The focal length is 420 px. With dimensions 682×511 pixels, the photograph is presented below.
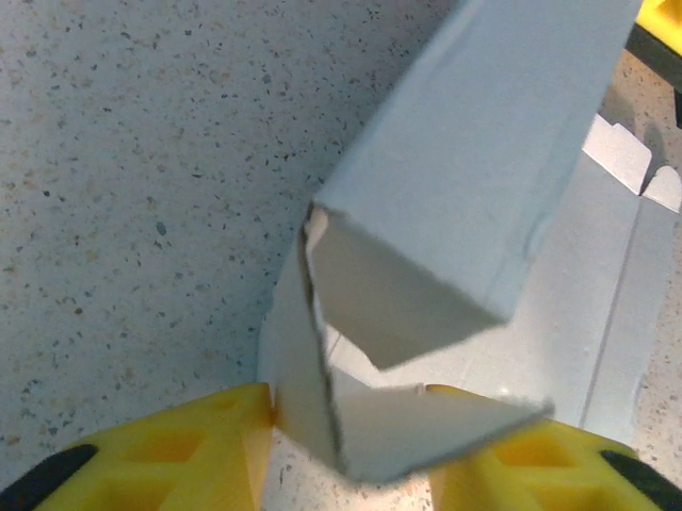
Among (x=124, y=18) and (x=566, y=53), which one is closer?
(x=566, y=53)

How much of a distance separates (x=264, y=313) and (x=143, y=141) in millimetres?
86

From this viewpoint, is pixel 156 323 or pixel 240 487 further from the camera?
pixel 156 323

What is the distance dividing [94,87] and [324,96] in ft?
0.323

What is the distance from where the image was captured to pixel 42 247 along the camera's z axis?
0.486 ft

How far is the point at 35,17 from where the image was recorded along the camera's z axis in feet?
0.539

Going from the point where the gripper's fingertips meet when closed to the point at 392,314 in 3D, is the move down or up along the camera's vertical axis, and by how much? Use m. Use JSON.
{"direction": "up", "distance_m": 0.025}

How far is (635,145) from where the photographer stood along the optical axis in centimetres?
27.0

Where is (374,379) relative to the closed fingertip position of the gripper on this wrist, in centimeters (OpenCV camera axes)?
(1.3, 1.9, 8.4)

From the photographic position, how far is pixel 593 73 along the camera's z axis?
0.063 m

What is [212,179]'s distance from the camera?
0.174 metres

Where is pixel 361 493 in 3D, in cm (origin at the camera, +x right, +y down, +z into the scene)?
(0.8, 9.6, 16.6)

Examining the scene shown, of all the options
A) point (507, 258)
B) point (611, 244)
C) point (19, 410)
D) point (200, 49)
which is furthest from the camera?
point (611, 244)

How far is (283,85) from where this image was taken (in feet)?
0.639

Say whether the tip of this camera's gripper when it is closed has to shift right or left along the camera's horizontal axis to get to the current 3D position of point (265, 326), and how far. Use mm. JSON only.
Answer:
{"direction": "left", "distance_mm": 31}

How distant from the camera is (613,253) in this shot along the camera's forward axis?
0.242 metres

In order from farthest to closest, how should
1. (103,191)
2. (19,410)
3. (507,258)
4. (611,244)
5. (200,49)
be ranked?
1. (611,244)
2. (200,49)
3. (103,191)
4. (19,410)
5. (507,258)

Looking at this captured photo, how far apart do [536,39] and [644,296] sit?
24.0 centimetres

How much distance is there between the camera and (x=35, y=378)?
0.140 meters

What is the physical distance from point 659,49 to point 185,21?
0.588 ft

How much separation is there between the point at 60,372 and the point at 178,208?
0.072m

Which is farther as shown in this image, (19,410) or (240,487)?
(19,410)

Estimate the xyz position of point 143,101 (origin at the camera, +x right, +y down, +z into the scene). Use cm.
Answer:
(-8.2, -6.4, 17.1)

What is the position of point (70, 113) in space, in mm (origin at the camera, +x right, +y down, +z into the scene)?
(-106, -56, 161)

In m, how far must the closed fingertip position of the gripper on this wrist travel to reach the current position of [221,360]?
0.082

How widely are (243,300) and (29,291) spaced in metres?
0.074

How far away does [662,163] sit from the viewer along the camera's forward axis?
0.277 metres
